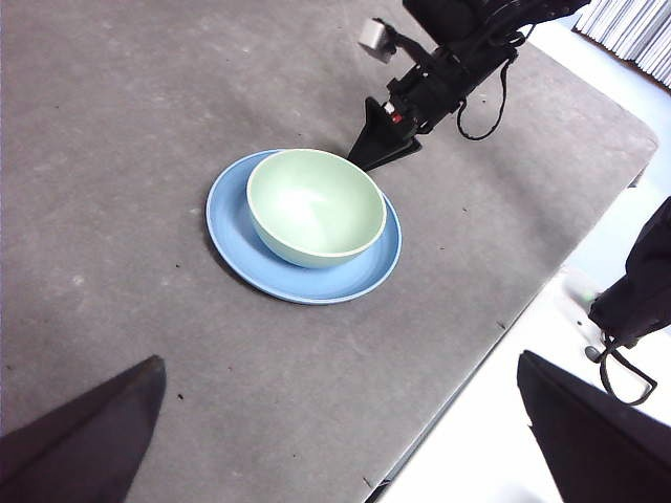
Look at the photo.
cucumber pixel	cucumber not found
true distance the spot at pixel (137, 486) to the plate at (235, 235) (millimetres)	226
